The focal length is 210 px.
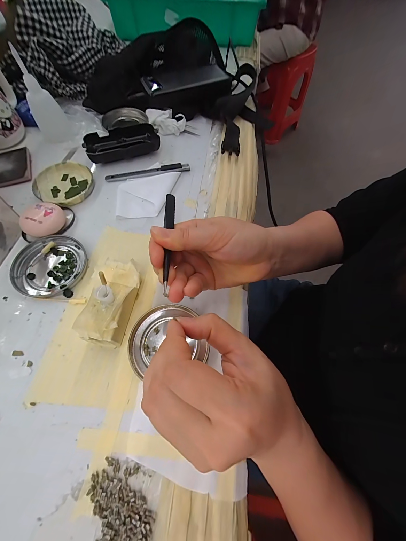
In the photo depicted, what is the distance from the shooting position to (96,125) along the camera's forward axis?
0.364 m

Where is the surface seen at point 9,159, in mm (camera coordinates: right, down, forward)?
(-289, -166, 319)

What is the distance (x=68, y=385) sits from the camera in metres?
0.204

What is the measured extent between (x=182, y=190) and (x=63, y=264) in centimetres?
18.8

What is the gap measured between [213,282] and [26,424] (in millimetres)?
209

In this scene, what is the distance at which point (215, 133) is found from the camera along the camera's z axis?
38.6cm

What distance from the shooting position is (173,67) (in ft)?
1.524

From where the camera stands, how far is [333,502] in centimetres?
16.6

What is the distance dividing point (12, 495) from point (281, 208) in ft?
6.555

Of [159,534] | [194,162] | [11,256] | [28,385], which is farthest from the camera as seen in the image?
[194,162]

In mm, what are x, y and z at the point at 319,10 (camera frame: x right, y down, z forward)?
(613, -1367, 1126)

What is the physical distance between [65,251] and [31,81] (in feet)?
0.805

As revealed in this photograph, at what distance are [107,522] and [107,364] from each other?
0.368 feet

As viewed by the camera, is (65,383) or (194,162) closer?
(65,383)

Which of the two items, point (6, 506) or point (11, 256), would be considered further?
point (11, 256)

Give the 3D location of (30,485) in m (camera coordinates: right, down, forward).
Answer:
(-0.139, 0.174, 0.173)

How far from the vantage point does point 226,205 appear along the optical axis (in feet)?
0.993

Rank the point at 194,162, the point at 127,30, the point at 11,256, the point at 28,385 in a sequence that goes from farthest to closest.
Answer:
the point at 127,30 → the point at 194,162 → the point at 11,256 → the point at 28,385

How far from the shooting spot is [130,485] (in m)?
0.174

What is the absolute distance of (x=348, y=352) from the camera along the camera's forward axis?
0.200m

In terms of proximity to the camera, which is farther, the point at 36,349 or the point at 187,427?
the point at 36,349

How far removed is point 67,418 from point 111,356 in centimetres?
6.0

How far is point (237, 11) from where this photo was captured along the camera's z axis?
1.612 feet
